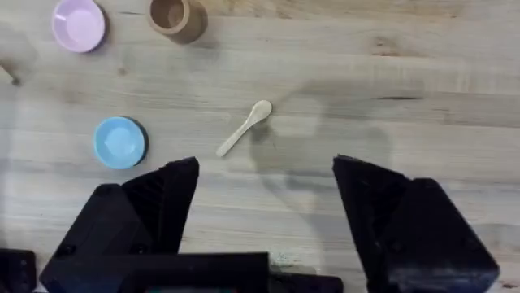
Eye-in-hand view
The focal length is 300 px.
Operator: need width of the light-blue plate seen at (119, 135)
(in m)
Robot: 0.082 m.
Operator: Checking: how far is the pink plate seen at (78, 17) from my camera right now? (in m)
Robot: 0.432 m.
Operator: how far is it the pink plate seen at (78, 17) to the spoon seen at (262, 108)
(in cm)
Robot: 30.0 cm.
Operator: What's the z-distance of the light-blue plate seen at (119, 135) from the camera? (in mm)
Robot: 449 mm.
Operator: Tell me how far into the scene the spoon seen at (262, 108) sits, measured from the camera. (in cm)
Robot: 43.4 cm.
